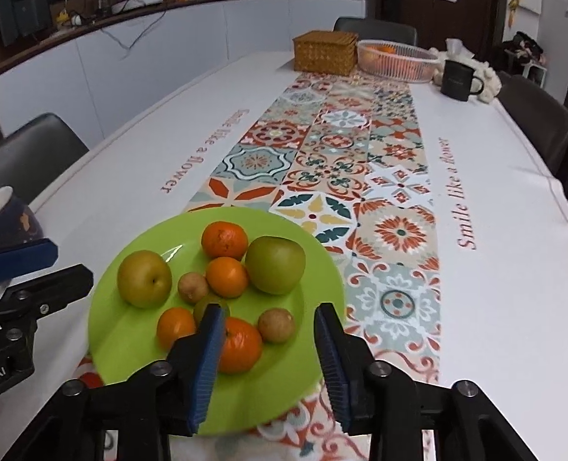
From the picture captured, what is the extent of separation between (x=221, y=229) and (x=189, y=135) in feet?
0.995

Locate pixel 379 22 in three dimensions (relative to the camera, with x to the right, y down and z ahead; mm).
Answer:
(418, -887, 1027)

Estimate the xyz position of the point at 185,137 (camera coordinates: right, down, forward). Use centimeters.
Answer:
(-16.9, -16.2, 48.7)

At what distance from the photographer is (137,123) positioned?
1.822 feet

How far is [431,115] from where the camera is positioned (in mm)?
553

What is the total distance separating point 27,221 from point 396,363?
16.61 inches

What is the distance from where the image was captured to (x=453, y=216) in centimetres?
32.8

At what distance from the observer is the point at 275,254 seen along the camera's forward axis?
0.229 metres

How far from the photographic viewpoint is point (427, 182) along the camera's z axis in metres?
0.376

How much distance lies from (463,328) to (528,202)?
11.01 inches

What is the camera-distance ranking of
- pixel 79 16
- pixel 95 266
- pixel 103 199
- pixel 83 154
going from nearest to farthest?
pixel 95 266 → pixel 103 199 → pixel 83 154 → pixel 79 16

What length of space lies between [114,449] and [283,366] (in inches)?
5.86

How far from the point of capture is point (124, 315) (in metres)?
0.230

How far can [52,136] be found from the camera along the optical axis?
0.441 meters

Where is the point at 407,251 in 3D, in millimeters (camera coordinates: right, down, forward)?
(126, 21, 291)

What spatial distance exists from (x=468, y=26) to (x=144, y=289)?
245.4cm

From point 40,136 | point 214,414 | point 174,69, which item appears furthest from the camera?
point 174,69

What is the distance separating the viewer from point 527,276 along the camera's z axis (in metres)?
0.258

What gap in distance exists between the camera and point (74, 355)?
20.8 cm

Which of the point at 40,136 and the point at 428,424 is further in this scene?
the point at 40,136

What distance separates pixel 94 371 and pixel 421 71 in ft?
3.038

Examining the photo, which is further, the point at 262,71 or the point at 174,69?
the point at 174,69

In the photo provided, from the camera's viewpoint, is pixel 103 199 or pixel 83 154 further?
pixel 83 154
